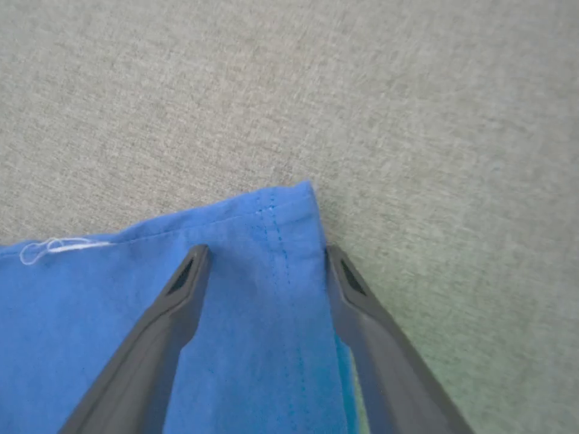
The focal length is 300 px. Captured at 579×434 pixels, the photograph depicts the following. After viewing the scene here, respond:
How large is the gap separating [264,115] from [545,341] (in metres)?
0.122

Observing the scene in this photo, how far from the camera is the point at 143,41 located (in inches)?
4.88

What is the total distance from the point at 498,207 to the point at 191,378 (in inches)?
4.70

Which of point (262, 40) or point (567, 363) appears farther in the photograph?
point (262, 40)

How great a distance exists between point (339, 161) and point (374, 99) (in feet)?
0.090

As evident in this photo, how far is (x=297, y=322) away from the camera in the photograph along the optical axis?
10.0cm

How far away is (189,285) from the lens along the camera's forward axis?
0.084 m

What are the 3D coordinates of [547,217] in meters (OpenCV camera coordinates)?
(0.087, 0.000, 0.104)

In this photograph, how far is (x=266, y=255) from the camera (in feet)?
0.337

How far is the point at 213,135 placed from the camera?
114mm

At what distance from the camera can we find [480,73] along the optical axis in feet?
0.375

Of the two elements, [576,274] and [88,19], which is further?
[88,19]

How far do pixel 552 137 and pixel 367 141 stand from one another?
6.4 cm

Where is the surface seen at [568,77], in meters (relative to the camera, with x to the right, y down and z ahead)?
(0.103, -0.052, 0.113)

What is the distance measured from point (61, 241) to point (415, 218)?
0.434ft

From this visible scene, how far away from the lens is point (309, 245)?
100 mm

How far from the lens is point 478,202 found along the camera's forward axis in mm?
105

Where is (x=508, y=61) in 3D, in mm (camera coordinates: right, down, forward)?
(82, -59, 115)

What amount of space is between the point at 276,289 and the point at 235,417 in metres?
0.045

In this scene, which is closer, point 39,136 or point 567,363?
point 567,363

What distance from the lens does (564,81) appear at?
113 mm
